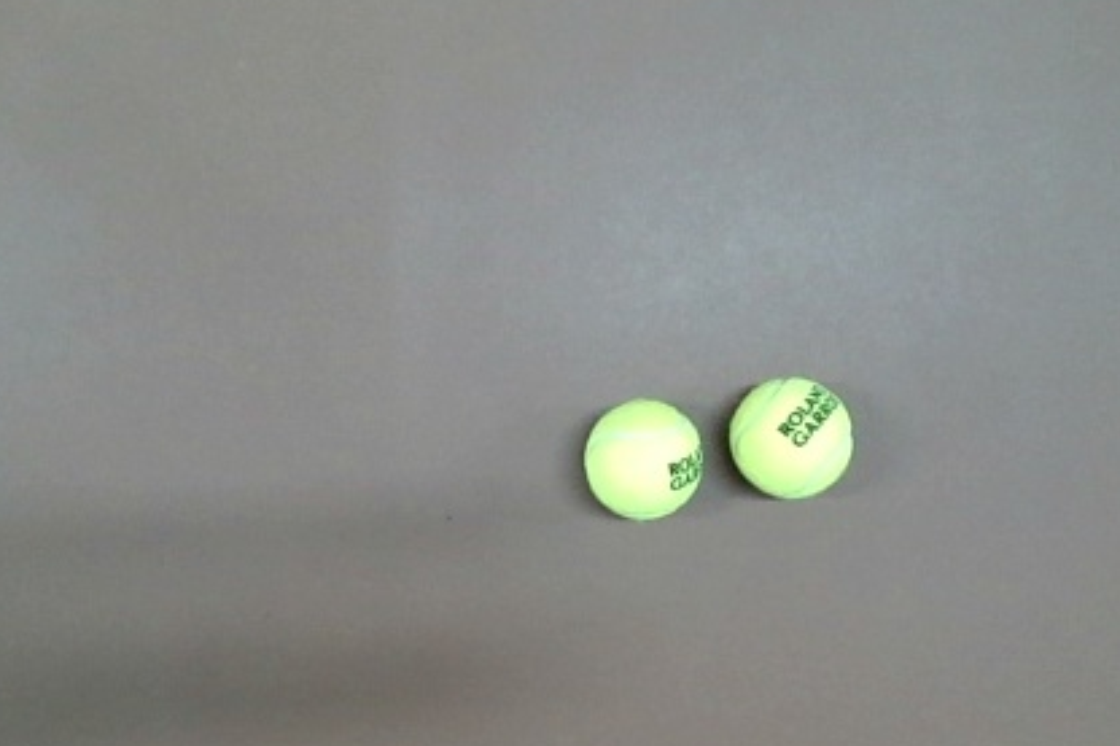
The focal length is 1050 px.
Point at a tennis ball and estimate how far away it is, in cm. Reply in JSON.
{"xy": [644, 445], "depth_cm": 57.5}
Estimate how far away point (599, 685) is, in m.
0.659
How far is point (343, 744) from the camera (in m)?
0.667
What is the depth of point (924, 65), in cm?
59.2
